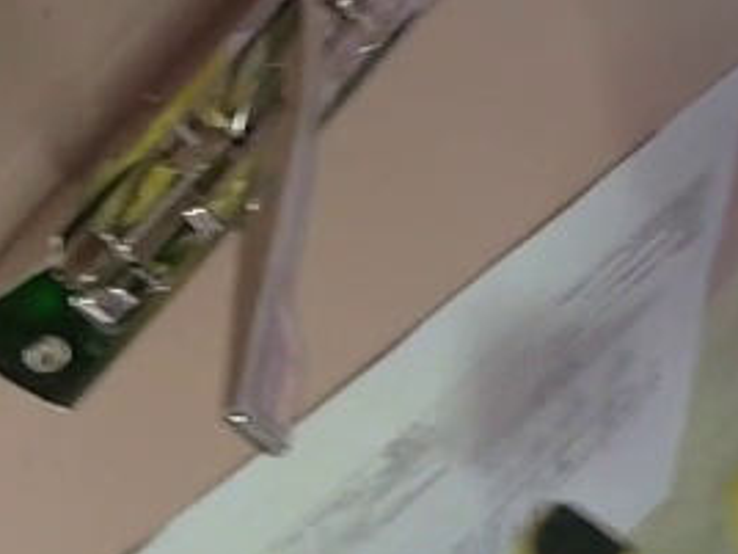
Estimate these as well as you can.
Distance of pixel <128, 6> from the lens?

approx. 5.5 inches

What depth would a depth sensor at the camera report for pixel <709, 219>?

approx. 12.3 inches

Which one's nearer, pixel <373, 461> or pixel <587, 461>?

pixel <373, 461>

What's the depth to pixel <254, 216>?

approx. 6.8 inches

pixel <681, 254> further than 16 inches from cam
True or false?

false

i need the depth for pixel <731, 144>

approx. 11.7 inches

